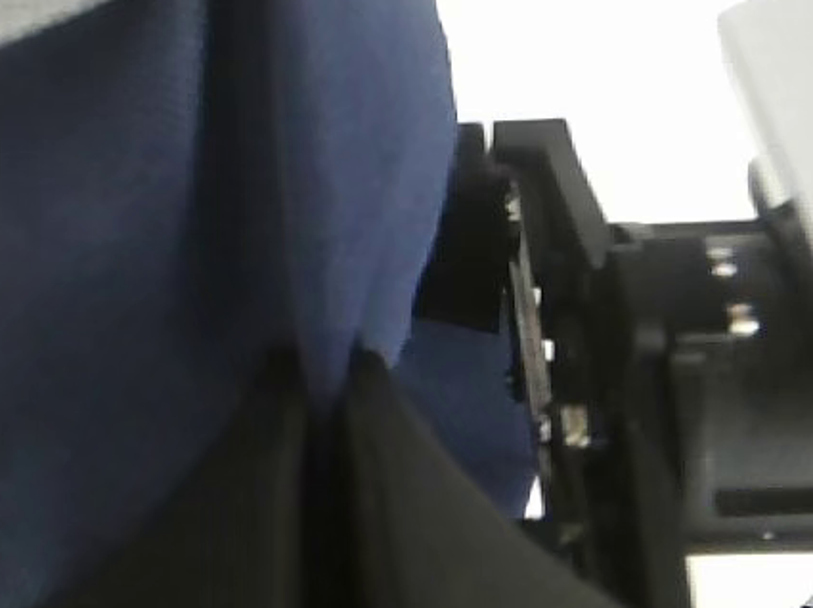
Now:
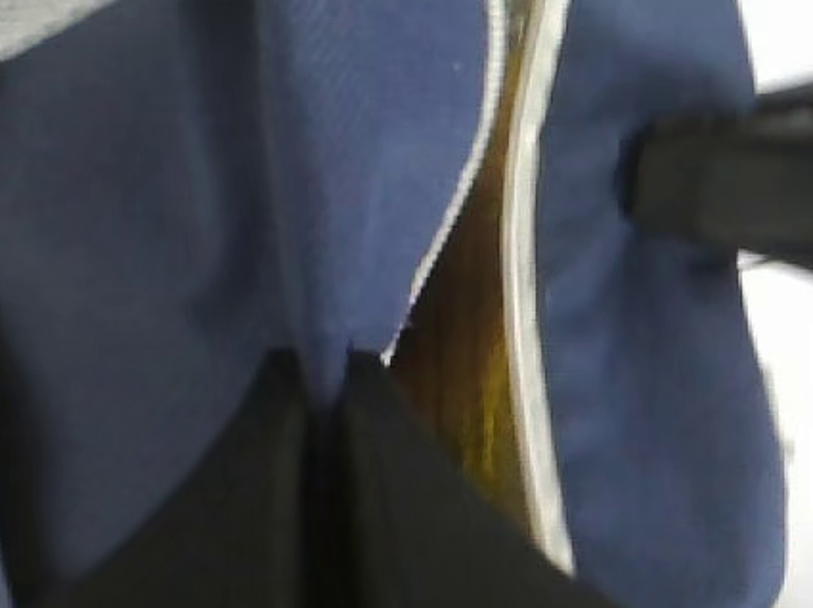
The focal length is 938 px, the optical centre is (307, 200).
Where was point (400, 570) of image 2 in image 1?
on the gripper
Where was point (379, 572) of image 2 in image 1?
on the gripper
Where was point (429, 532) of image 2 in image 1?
on the gripper
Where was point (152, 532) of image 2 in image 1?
on the gripper
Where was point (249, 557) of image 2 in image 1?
on the gripper
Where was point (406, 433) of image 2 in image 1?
on the gripper
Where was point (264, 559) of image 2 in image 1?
on the gripper
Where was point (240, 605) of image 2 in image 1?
on the gripper
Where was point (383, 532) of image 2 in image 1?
on the gripper
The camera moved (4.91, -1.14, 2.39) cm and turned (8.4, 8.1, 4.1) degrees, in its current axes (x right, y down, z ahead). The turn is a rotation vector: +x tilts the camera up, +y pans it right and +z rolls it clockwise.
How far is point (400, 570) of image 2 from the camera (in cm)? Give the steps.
Match in image 1: it moves with the camera, so can't triangulate
Estimated depth: about 7.2 cm
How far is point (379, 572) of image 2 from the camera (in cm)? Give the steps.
Match in image 1: it moves with the camera, so can't triangulate
Estimated depth: about 7.2 cm
